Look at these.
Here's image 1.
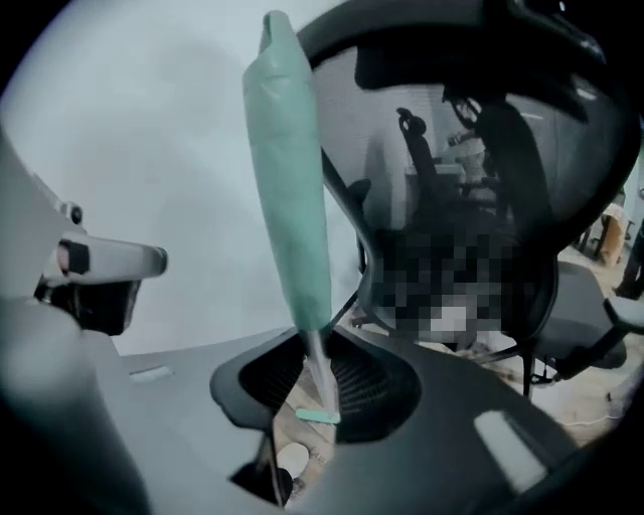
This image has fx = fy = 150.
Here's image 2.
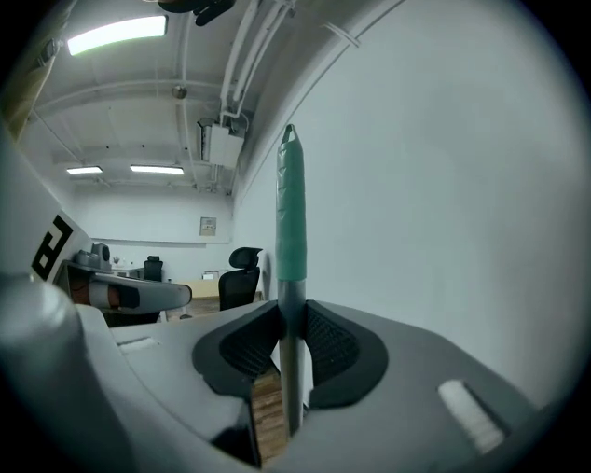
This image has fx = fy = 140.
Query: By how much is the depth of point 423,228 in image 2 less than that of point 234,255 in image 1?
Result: 9.2 cm
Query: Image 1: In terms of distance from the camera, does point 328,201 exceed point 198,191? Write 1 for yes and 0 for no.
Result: 1
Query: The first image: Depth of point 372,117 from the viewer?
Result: approximately 73.0 cm
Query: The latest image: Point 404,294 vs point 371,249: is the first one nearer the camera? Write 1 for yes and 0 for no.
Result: 1
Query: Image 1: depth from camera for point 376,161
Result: approximately 84.4 cm
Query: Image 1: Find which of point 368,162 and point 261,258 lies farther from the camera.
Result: point 368,162
